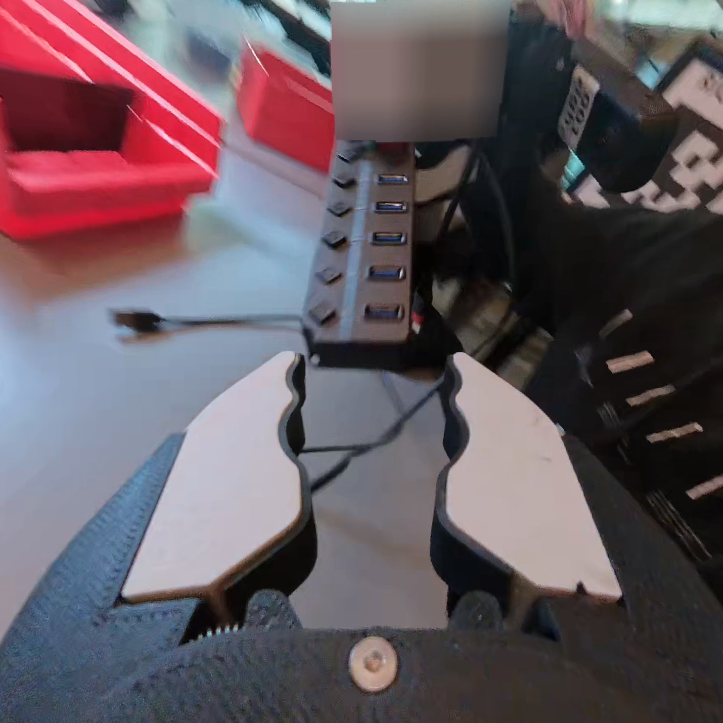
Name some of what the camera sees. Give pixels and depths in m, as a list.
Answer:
- USB hub [366,262]: 0.187 m
- red bins [48,110]: 0.377 m

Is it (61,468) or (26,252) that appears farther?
(26,252)

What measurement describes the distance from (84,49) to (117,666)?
57.5cm

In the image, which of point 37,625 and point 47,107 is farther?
point 47,107

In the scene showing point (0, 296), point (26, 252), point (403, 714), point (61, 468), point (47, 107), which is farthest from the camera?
point (47, 107)

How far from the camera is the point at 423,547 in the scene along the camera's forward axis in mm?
299

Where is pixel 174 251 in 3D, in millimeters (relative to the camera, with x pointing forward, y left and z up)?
(406, 178, 103)

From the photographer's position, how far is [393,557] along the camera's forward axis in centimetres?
28.1

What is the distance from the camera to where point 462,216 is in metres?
0.382

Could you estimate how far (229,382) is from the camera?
1.060 ft

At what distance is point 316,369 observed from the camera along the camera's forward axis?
38.5 centimetres

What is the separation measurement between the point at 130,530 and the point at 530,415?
0.284ft

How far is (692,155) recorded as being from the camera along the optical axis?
605mm

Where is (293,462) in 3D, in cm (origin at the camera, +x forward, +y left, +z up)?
(8.5, 1.4, -2.2)

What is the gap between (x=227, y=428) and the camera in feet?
0.307

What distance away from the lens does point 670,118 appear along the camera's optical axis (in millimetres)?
206

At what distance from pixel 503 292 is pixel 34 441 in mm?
449
